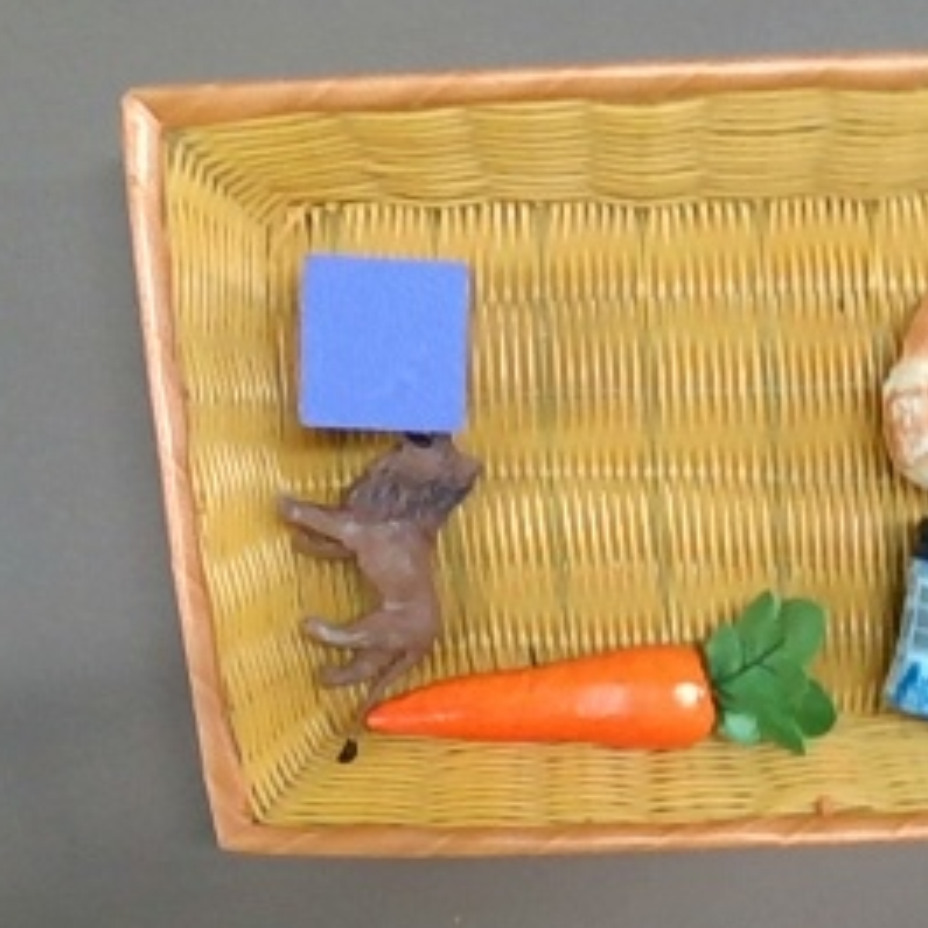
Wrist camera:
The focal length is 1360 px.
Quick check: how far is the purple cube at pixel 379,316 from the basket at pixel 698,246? 14.0 cm
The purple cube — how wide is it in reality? 6.0 cm
